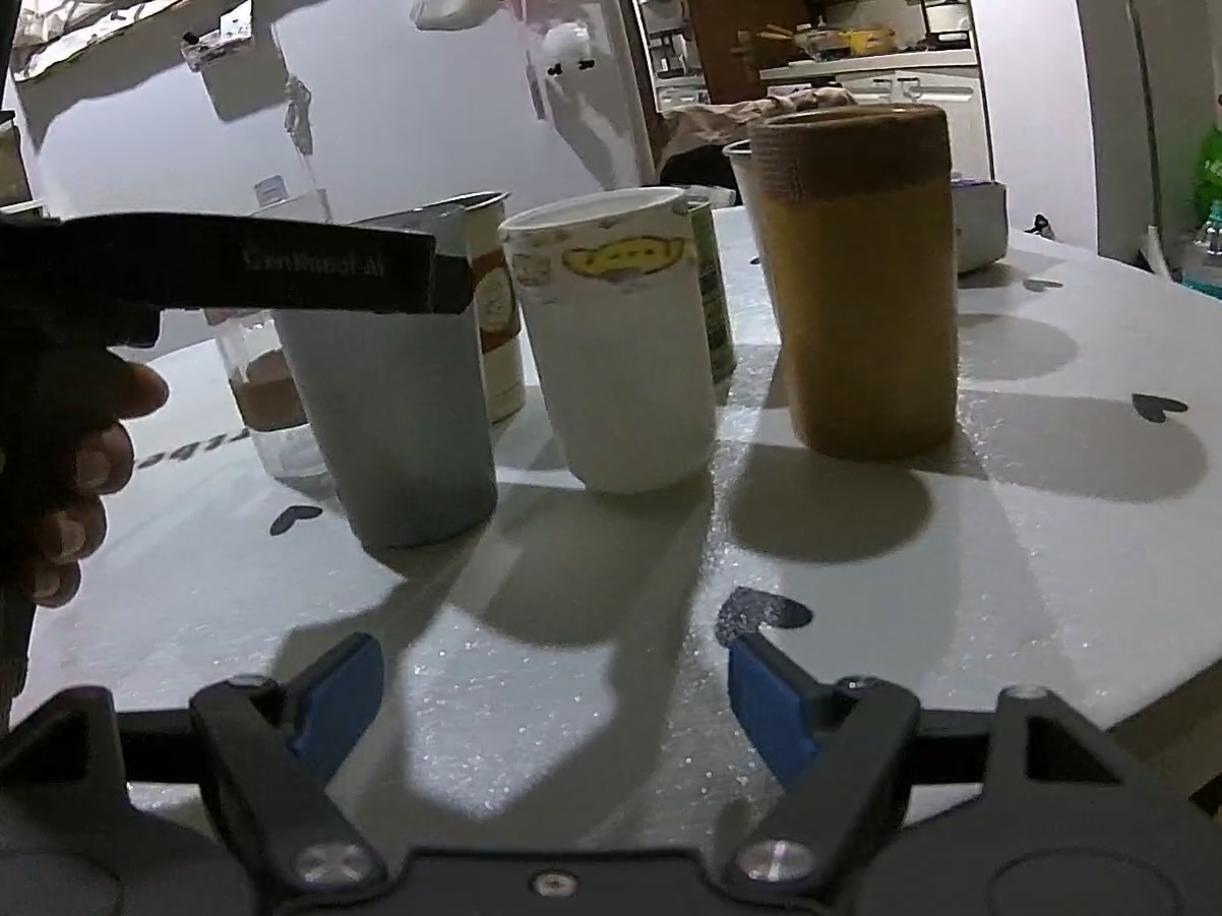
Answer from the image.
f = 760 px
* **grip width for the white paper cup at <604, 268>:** 0.057 metres
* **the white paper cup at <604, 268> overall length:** 0.109 metres
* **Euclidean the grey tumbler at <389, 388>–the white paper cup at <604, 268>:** 0.080 metres
